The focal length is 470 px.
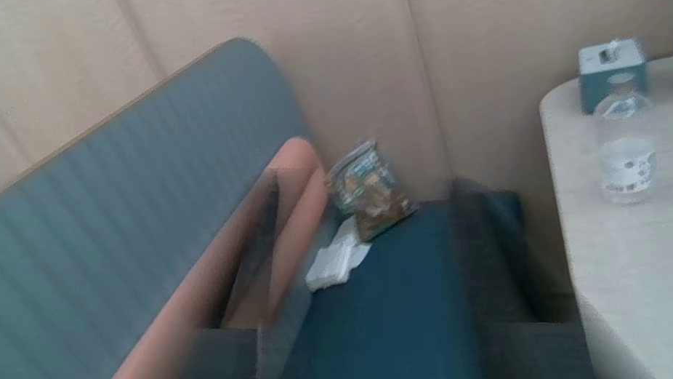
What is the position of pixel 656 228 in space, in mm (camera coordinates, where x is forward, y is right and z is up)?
(672, 442, -55)

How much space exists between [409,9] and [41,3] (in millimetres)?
1077

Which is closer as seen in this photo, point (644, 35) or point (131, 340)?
point (131, 340)

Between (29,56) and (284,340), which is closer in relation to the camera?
(284,340)

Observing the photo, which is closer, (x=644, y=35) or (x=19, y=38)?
(x=644, y=35)

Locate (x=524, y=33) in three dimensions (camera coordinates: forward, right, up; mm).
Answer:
(1176, 450, 376)

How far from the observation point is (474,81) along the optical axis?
126.4cm

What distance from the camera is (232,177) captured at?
0.968 meters

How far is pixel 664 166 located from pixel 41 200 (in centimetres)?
92.1

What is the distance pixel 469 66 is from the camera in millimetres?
1246

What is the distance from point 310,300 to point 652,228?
30.98 inches

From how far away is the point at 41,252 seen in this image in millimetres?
561

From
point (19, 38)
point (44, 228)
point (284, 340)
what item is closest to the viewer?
point (44, 228)

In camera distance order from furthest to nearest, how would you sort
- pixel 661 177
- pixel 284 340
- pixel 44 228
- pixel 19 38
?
1. pixel 19 38
2. pixel 284 340
3. pixel 661 177
4. pixel 44 228

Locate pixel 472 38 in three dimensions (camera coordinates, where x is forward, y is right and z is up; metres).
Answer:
(1.207, 0.333, 0.375)

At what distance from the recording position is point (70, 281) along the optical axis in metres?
0.587

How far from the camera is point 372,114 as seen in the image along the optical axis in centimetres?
137.4

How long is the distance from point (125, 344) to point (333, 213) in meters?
0.873

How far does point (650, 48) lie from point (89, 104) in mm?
1603

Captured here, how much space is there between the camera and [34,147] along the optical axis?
5.604 ft

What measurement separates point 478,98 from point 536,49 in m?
0.177

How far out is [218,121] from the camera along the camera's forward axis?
37.62 inches

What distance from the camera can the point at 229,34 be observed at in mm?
1322
